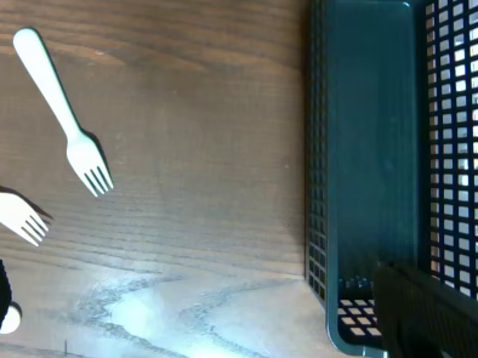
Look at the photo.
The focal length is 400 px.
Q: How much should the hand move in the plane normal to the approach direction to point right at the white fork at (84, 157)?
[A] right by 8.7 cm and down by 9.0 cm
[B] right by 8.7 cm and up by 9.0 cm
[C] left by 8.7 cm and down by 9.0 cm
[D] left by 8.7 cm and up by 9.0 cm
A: C
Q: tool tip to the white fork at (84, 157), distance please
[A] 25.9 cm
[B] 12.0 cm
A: A
